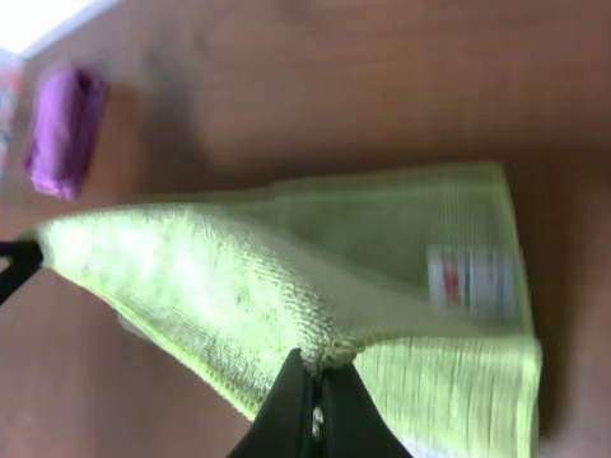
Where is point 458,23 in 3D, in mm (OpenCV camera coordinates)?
(74, -100, 197)

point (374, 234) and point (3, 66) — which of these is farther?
point (3, 66)

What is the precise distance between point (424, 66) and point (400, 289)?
0.370ft

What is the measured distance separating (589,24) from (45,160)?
1.737ft

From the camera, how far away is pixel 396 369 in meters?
0.179

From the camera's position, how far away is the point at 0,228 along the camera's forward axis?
73.3 cm

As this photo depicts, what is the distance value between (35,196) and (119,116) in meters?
0.270

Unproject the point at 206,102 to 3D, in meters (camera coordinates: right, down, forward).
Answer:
(-0.080, -0.104, 0.338)

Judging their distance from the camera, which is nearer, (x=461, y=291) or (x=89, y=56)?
(x=461, y=291)

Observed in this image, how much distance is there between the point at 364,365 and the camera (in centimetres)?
18.8

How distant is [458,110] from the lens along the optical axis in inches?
7.56

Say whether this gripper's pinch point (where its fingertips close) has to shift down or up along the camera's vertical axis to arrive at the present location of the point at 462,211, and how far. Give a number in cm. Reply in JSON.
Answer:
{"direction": "up", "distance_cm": 4.2}

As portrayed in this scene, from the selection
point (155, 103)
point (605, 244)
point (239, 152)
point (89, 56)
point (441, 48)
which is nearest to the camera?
point (605, 244)

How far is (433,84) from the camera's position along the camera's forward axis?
202 mm

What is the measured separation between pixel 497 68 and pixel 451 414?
0.493ft

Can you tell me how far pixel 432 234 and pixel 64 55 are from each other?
65.9 centimetres

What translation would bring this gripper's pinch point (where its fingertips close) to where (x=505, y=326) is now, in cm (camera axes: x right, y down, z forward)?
(7.8, 0.4, 6.7)

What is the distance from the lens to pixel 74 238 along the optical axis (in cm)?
26.7

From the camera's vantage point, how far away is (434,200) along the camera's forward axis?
19.1 cm

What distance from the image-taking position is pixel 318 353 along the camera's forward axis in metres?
0.085

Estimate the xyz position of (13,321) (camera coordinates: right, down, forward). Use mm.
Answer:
(-428, 135, 608)

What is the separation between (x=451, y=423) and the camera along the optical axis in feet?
0.539

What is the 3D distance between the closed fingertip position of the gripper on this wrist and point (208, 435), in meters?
0.224

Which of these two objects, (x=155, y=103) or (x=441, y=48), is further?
(x=155, y=103)

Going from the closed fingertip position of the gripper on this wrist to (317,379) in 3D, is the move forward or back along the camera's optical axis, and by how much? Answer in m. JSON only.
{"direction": "back", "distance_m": 0.018}

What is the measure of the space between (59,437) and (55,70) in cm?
52.3

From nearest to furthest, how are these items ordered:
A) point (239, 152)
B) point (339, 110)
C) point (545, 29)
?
1. point (545, 29)
2. point (339, 110)
3. point (239, 152)
